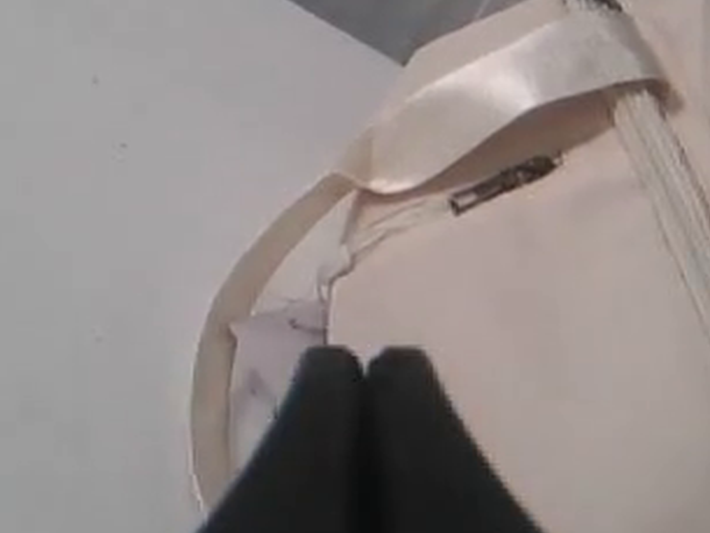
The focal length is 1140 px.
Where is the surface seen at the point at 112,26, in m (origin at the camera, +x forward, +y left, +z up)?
(0.562, 0.121, 0.119)

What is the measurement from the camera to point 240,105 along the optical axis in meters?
0.572

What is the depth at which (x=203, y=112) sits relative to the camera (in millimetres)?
544

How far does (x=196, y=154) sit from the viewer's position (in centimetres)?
50.9

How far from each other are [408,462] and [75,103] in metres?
0.422

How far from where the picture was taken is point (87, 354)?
15.10 inches

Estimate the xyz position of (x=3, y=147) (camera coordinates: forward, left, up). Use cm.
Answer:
(43.4, 13.4, 4.5)

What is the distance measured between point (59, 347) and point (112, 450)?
39 mm

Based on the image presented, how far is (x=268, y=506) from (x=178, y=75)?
0.491 meters

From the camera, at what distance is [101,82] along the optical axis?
0.512m

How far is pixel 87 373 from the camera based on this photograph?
0.379 m

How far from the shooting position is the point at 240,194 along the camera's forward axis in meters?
0.504

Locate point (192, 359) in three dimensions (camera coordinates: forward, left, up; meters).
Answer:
(0.409, 0.057, -0.032)

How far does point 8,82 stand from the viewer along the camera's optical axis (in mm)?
469

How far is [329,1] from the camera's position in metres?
0.779

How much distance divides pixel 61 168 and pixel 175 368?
0.100 m

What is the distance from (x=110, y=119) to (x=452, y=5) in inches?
13.78
